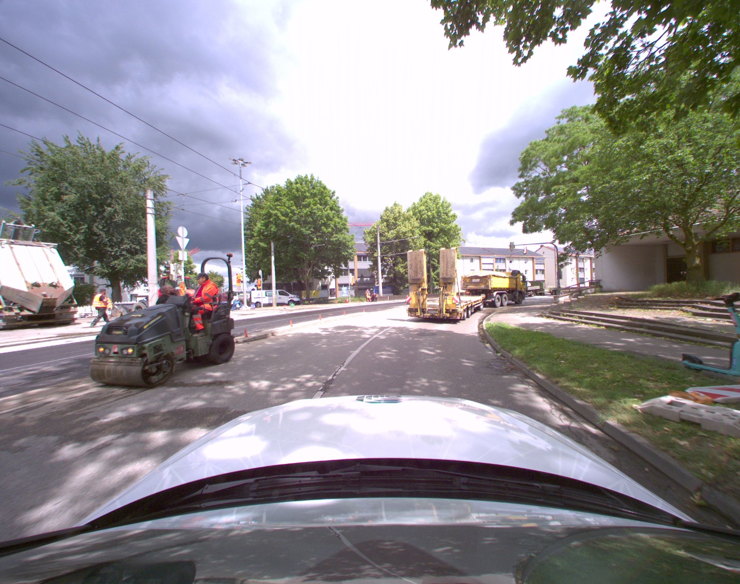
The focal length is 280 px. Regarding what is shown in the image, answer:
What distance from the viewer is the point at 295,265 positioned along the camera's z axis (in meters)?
34.5

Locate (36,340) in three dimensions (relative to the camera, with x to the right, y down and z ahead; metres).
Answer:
(-11.52, 1.70, 9.41)

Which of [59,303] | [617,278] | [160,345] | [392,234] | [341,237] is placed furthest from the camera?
[392,234]

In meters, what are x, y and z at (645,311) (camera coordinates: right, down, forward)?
(9.90, 0.76, 10.15)

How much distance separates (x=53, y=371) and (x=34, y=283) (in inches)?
465

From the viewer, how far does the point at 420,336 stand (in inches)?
366

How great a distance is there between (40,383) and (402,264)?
3752 centimetres

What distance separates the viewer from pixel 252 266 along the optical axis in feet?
117

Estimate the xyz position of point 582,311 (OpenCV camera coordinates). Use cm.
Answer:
(861, 87, 1148)

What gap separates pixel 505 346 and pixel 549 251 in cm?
8048

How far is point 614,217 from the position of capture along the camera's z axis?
489 inches

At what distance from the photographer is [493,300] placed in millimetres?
22110

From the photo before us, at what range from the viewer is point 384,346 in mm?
7640

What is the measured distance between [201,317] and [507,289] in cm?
2350

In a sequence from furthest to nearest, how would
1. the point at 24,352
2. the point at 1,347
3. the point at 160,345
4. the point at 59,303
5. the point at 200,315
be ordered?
the point at 59,303 → the point at 1,347 → the point at 24,352 → the point at 200,315 → the point at 160,345

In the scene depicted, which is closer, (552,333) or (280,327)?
(552,333)

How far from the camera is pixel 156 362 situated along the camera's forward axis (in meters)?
4.67

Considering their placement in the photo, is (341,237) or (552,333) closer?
(552,333)

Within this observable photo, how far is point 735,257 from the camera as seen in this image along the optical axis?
754 inches

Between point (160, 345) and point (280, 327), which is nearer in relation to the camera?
point (160, 345)

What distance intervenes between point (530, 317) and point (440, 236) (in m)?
34.9

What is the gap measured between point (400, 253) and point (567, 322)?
3108 cm

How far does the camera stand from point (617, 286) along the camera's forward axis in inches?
857
